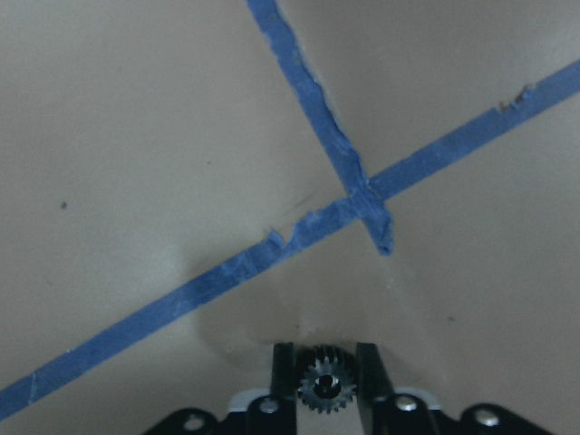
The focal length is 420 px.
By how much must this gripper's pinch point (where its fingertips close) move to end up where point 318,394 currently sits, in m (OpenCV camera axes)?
(-0.003, 0.003, -0.015)

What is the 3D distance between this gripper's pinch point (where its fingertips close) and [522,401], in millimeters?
79

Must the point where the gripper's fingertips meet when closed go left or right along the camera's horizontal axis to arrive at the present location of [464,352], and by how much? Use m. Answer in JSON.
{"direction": "right", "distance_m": 0.053}

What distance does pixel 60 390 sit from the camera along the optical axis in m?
0.153

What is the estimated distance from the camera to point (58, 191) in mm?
143

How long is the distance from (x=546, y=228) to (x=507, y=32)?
2.81 inches

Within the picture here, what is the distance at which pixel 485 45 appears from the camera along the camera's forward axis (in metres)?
0.143

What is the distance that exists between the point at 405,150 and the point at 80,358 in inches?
5.45

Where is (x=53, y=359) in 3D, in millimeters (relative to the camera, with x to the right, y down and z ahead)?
(-87, 52, 151)

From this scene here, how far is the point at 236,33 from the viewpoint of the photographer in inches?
5.46

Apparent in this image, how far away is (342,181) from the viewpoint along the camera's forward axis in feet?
0.484

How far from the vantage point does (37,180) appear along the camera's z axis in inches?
5.60

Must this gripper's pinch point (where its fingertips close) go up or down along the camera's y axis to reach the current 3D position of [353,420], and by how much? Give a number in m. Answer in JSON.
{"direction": "down", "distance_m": 0.020}

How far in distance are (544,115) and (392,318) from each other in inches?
3.56

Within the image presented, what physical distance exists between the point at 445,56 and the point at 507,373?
0.396 feet

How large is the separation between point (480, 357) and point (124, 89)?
16.1cm

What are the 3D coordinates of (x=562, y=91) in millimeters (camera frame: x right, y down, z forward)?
(95, -44, 147)

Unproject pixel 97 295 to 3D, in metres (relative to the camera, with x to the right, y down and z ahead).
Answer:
(-0.070, 0.028, 0.149)

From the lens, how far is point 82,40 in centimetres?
13.7

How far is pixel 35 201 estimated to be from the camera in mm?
143

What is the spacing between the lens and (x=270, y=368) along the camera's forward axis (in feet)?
0.503

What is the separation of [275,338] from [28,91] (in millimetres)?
120
